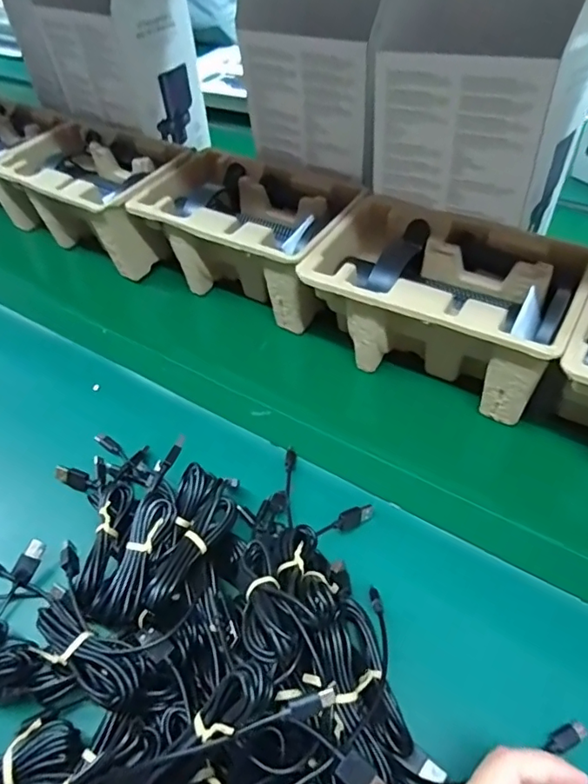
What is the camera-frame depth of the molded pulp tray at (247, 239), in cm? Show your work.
Edges: (127, 209), (363, 191)
Real span parallel to the image plane ≈ 26.3 cm
Apparent span = sqrt((363 - 127)^2 + (209 - 191)^2) = 237 px
Focal length ≈ 530 px
Distance from the camera = focal length * real span / apparent span = 530 * 26.3 / 237 = 58.8 cm
